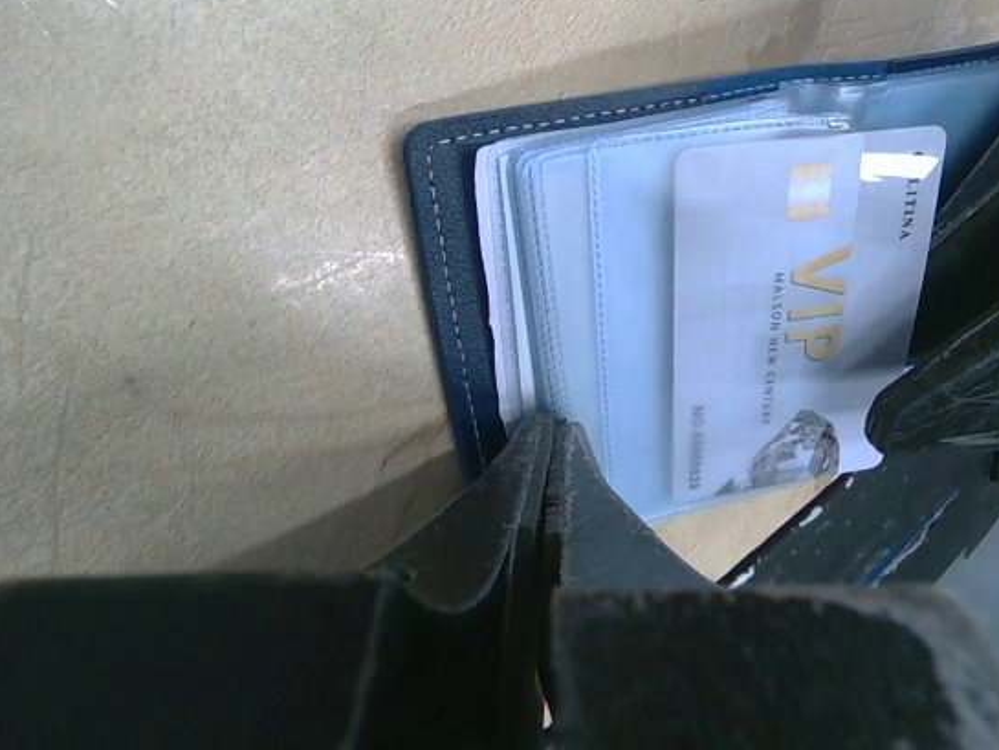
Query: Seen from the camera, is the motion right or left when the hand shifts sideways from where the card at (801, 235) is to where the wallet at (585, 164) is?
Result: left
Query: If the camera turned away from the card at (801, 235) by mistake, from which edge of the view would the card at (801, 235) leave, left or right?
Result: right
